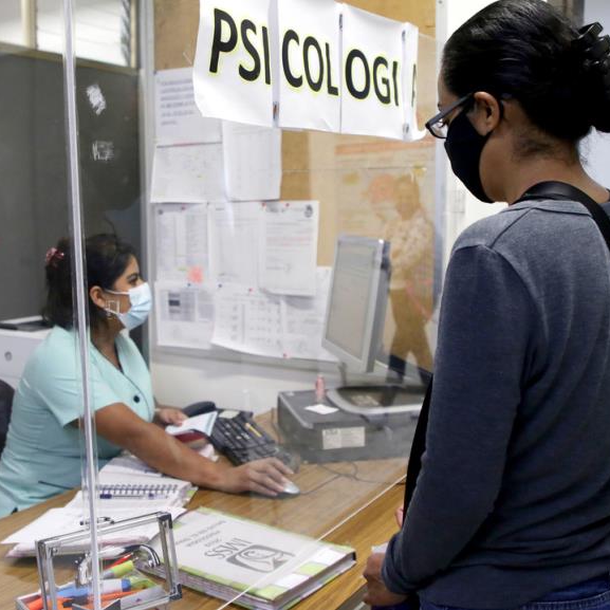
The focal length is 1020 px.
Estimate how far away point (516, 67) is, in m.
1.699
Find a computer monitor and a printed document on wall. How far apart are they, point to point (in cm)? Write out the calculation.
Computer monitor: at (357, 300), depth ≈ 292.5 cm
Printed document on wall: at (289, 247), depth ≈ 282.8 cm
Offset in the image plane ≈ 24.7 cm
Depth offset = 292.5 - 282.8 = 9.7 cm
Total distance = √(offset in the image plane² + depth offset²) = √(24.7² + 9.7²) = 26.5 cm
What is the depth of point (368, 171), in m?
3.078
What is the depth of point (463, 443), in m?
1.626
